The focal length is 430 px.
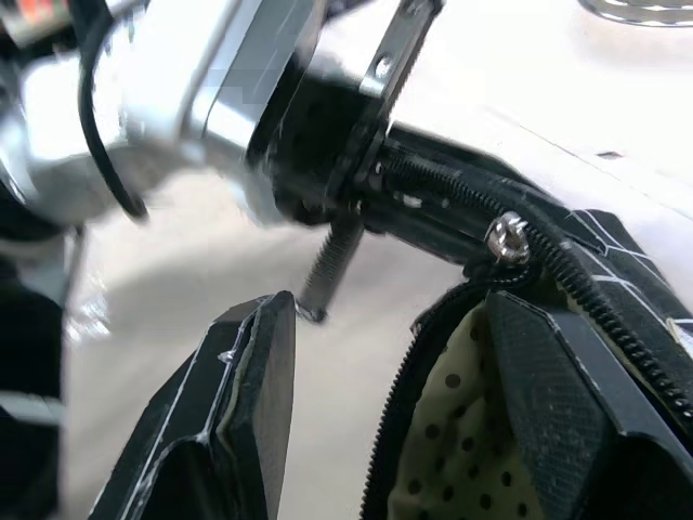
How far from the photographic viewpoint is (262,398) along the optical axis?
0.209ft

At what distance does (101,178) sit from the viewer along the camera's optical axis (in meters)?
0.19

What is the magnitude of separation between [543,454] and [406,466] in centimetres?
4.3

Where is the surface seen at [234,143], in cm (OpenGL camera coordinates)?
(-2.5, 2.7, -9.8)

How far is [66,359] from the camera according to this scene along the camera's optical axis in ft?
1.01

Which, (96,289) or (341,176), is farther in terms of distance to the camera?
(96,289)

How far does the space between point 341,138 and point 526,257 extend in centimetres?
5.6

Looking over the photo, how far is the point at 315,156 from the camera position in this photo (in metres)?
0.12

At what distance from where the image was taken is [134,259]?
1.156 ft

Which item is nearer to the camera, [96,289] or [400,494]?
[400,494]

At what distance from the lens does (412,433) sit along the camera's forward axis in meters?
0.10

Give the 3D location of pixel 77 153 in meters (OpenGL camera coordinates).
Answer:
(-0.114, 0.046, -0.182)

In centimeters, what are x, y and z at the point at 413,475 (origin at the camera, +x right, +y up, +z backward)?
(1.7, -5.2, -10.3)

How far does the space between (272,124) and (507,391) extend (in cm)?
8.0

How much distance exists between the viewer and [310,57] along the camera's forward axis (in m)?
0.11

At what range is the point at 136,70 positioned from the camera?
0.10m

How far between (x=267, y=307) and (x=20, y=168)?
176 mm

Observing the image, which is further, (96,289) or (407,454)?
(96,289)

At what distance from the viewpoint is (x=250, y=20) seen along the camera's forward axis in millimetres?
93

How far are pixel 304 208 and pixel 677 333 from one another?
10.0 centimetres

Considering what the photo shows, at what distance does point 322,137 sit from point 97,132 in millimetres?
106
